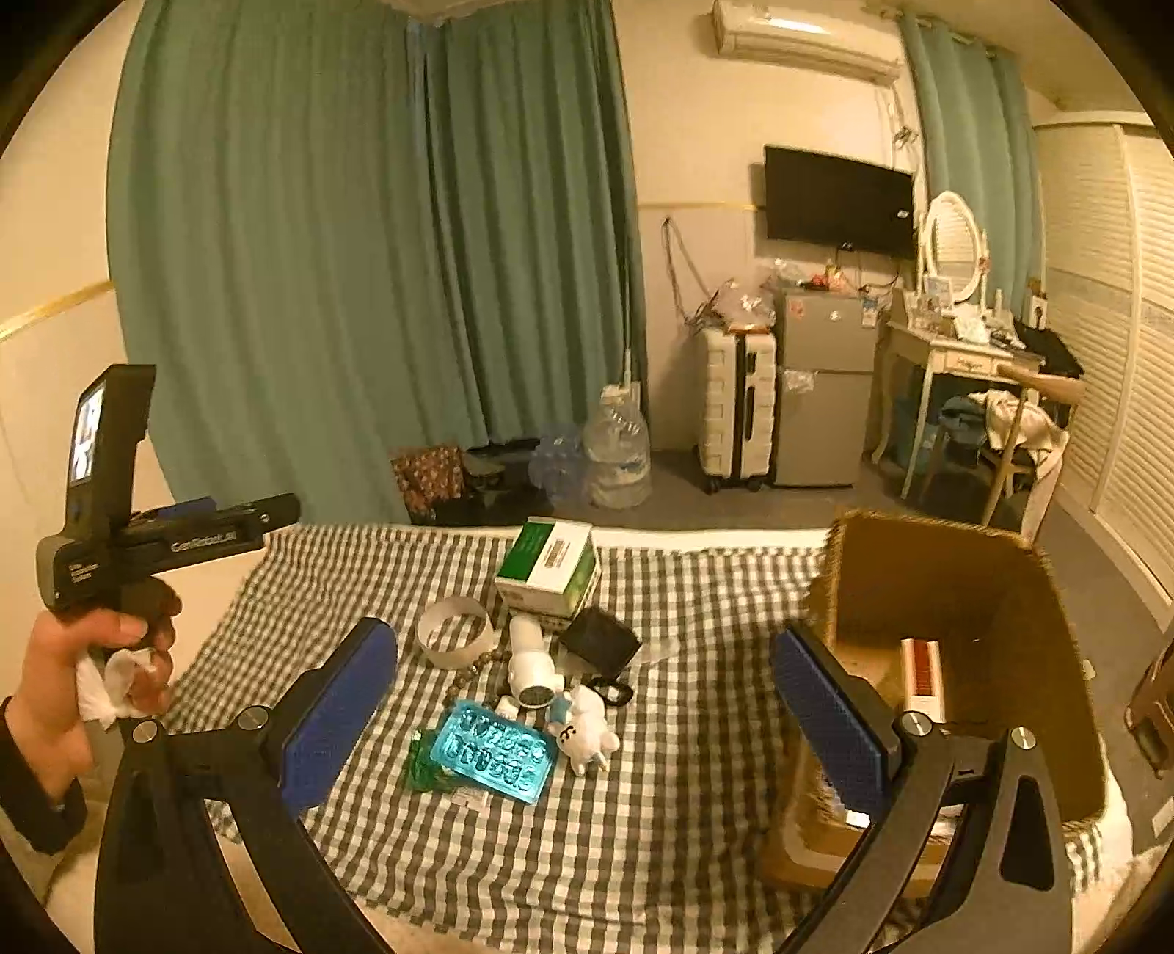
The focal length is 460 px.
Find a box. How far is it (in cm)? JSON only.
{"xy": [548, 571], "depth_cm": 43.8}
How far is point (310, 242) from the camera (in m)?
1.020
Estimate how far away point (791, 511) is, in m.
1.622
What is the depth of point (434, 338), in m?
1.909
